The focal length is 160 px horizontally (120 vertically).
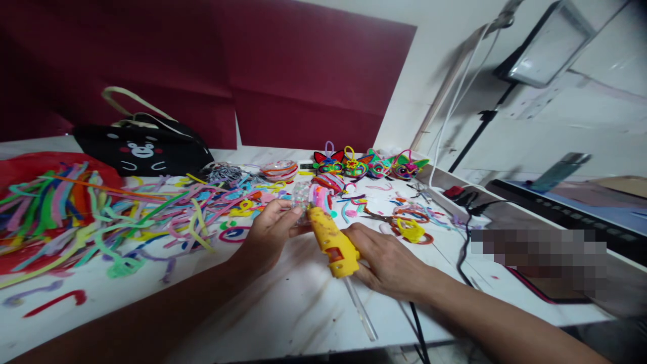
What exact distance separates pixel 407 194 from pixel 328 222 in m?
0.397

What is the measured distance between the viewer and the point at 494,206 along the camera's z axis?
0.393m

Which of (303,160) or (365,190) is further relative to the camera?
(303,160)

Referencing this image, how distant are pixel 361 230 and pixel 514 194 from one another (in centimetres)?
113.8

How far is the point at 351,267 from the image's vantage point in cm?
15.7

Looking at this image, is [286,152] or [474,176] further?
[474,176]

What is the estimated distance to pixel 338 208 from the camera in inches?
15.89

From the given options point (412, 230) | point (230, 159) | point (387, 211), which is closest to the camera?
point (412, 230)

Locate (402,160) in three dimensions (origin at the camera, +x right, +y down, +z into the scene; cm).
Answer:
(27.5, -11.9, 58.9)

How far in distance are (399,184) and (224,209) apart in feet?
1.748

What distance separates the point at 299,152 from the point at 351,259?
0.523 meters

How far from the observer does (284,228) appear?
196 millimetres

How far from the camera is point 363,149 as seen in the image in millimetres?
659

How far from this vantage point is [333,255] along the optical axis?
16.9 cm

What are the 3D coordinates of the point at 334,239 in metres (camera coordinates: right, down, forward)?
(0.006, 0.082, 0.178)

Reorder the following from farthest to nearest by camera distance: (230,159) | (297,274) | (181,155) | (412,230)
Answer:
(230,159)
(181,155)
(412,230)
(297,274)

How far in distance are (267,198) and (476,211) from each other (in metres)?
0.509

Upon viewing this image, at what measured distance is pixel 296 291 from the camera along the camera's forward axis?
21.7 centimetres

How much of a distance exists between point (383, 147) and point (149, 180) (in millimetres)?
780

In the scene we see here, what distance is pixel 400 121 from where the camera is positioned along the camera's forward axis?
0.611 metres

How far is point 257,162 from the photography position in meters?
0.613

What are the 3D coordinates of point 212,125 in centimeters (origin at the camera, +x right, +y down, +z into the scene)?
(-41.2, -27.4, 55.7)
